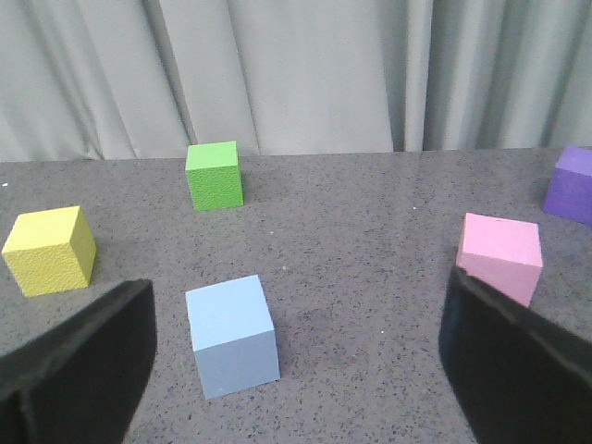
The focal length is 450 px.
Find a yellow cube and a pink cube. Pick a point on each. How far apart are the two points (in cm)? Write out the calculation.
Yellow cube: at (51, 251), depth ≈ 43.0 cm
Pink cube: at (499, 254), depth ≈ 38.7 cm
Gap across the image ≈ 40.3 cm
Depth gap = 43.0 - 38.7 = 4.3 cm
Straight-line distance = √(gap across the image² + depth gap²) = √(40.3² + 4.3²) = 40.5 cm
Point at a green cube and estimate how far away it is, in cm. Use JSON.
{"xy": [215, 175], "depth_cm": 53.7}
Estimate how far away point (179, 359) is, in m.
0.389
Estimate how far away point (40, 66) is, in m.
0.603
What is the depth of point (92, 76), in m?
0.615
